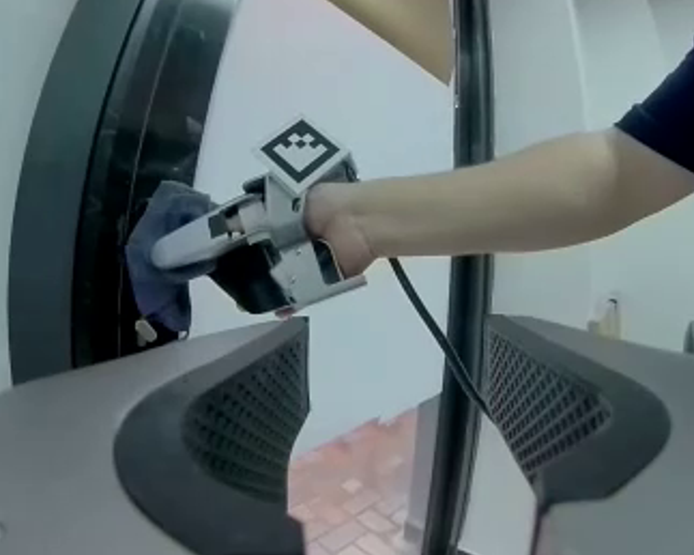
* **the spot at [340, 386] camera distance:** 0.632 metres.
* **the spot at [473, 11] depth value:** 0.779 metres.
* **which nearer the spot at [417, 145] or the spot at [355, 35]:** The spot at [355, 35].
* **the spot at [121, 295] observed depth:** 0.331 metres.
* **camera range to the spot at [458, 386]:** 0.947 metres.
* **measured depth of the spot at [323, 54]:** 0.469 metres.
* **Euclidean the spot at [121, 295]–the spot at [355, 35]:** 0.570 metres.
